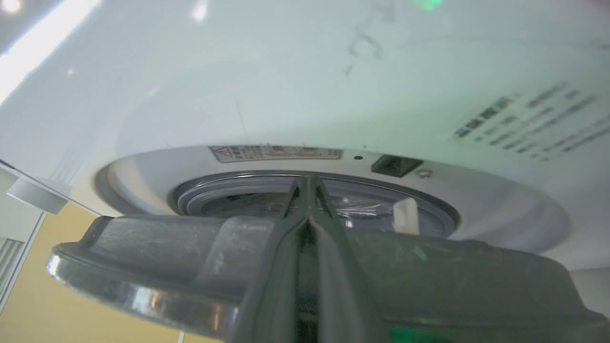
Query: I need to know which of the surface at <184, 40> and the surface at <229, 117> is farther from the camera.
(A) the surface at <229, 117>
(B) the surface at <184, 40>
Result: A
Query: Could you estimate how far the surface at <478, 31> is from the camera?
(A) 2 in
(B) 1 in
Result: A
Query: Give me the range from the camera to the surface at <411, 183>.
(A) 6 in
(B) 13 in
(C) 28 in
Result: A
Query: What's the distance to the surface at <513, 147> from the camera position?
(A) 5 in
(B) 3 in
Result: B
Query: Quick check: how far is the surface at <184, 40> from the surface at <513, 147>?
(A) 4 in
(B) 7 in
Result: A
